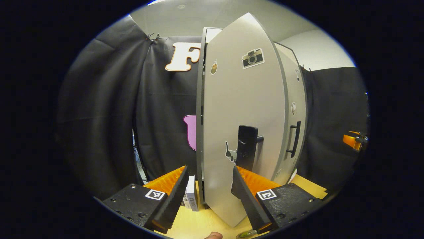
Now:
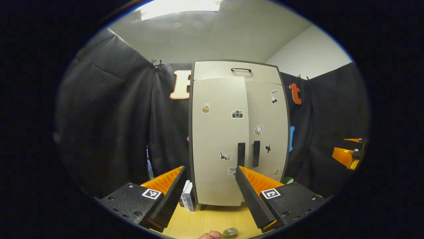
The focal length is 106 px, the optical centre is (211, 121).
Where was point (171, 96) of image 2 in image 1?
[167, 68]
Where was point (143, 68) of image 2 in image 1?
[138, 40]
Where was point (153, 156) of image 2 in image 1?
[141, 142]
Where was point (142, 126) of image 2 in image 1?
[128, 104]
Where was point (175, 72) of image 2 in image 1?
[174, 44]
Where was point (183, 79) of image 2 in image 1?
[182, 51]
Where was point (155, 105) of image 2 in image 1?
[146, 79]
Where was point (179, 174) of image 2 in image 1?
on the gripper
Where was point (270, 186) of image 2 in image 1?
on the gripper
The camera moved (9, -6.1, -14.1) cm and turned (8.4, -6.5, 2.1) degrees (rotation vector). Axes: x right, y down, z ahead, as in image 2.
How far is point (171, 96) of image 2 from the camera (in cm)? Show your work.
Match in image 1: (167, 68)
Lens distortion: too large to triangulate
Estimated depth ≈ 79.8 cm
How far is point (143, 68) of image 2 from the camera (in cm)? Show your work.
Match in image 1: (138, 40)
Lens distortion: too large to triangulate
Estimated depth ≈ 62.9 cm
